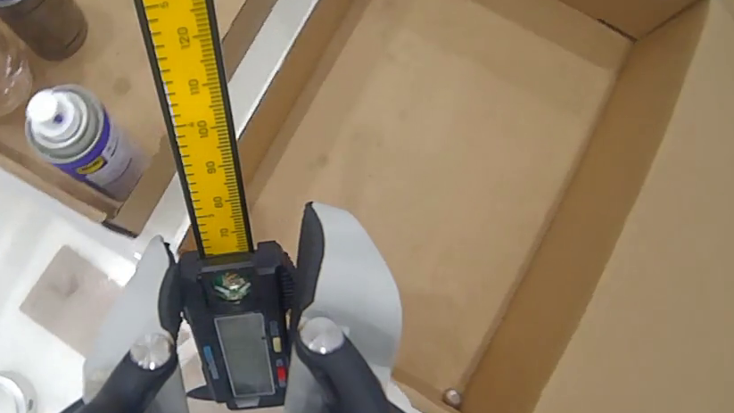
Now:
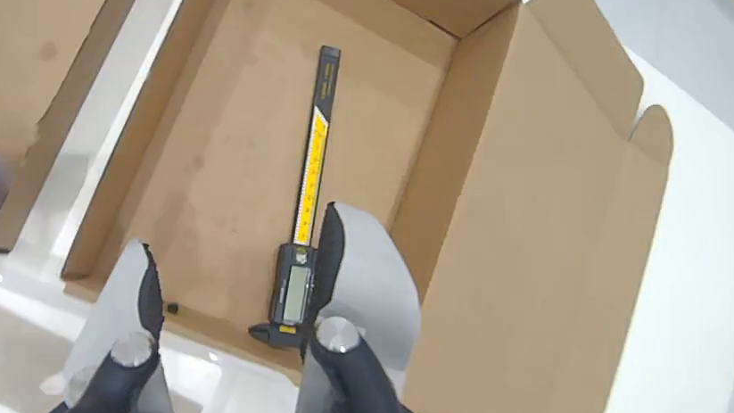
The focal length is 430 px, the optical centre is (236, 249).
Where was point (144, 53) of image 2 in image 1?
[278, 55]
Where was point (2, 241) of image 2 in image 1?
[131, 224]
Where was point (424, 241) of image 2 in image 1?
[583, 263]
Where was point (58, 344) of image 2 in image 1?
hidden
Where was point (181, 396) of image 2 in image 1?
hidden
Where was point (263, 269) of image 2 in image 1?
hidden
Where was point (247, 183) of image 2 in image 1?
[374, 187]
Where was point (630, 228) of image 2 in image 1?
out of view
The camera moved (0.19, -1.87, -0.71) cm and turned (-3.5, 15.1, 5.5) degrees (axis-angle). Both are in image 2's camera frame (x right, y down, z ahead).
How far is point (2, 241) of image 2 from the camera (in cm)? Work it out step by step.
Same point in image 1: (131, 224)
Lens distortion: small
Corrected for the turn = (131, 224) rotated by (3.5, -15.1, -5.5) degrees = (-5, 210)
Parallax in y = 210 − 241 = -31 px
Pixels from centre = 210 − 249 = -39 px
Depth = (focal length × move down − pixels from centre × move ahead) / parallax = (430 × (-1.87) − (-39) × (-0.71)) / (-31) = (-804.1 − 27.69) / (-31) = -831.79 / (-31) = 26.8 cm
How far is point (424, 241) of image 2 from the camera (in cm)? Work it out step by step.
Same point in image 1: (583, 263)
Lens distortion: too large to triangulate
Depth by eye ≈ 29.7 cm
